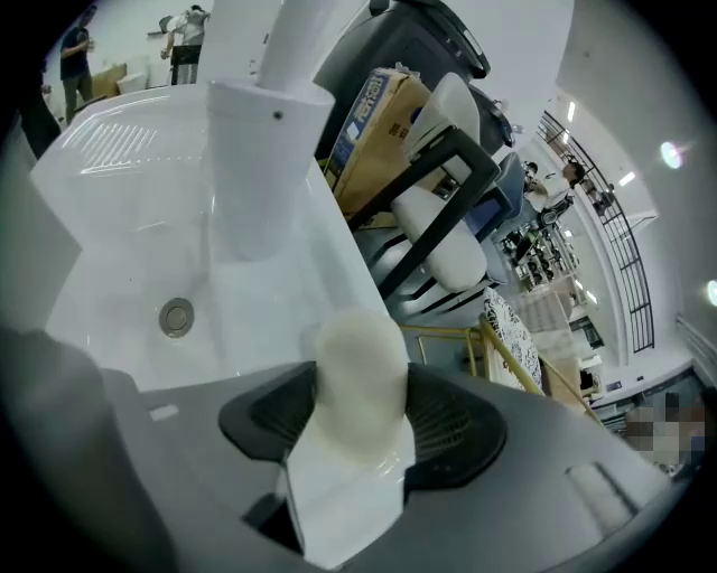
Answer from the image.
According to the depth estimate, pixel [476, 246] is 55.4 centimetres from the camera.
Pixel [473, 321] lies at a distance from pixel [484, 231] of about 82.3 centimetres.
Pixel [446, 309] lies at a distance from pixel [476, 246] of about 57.8 centimetres.
